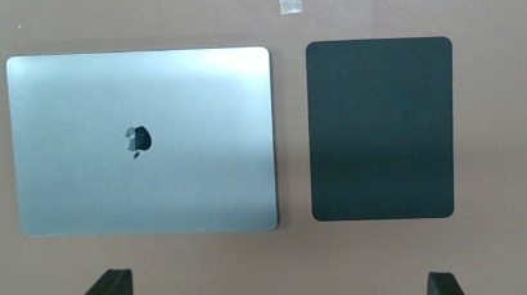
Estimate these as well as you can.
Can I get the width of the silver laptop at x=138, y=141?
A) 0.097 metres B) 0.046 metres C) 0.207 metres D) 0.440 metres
C
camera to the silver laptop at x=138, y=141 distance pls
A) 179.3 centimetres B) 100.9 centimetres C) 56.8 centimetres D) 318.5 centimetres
C
